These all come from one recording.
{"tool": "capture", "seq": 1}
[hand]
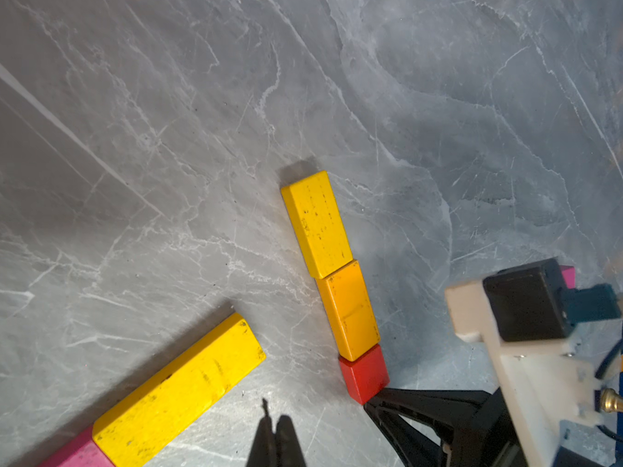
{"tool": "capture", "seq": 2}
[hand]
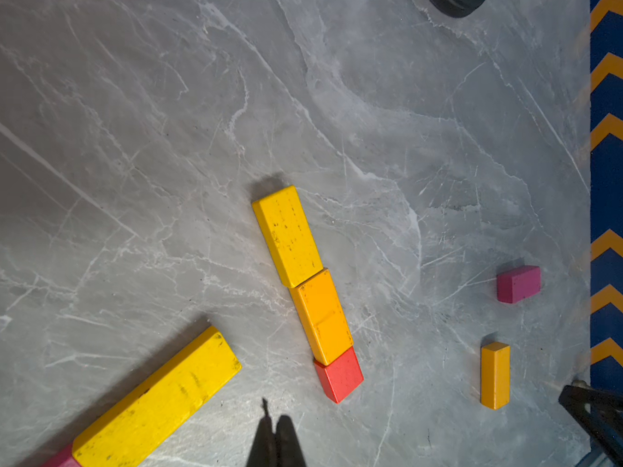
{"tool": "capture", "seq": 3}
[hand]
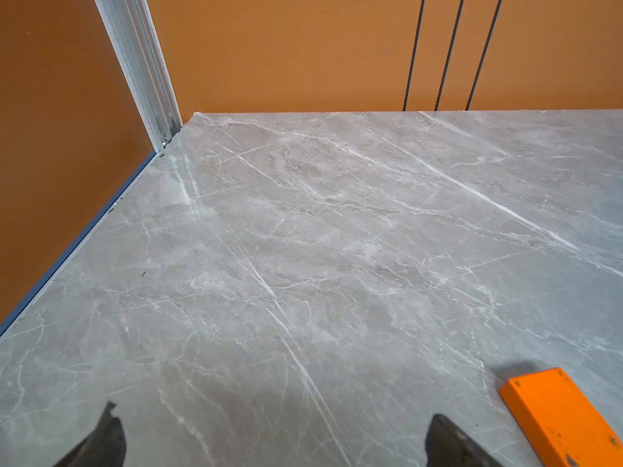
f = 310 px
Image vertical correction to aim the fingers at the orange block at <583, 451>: down
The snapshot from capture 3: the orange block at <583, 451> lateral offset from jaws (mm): 130 to the right
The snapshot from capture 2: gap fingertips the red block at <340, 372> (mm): 147
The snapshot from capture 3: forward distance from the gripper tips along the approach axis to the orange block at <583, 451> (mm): 20
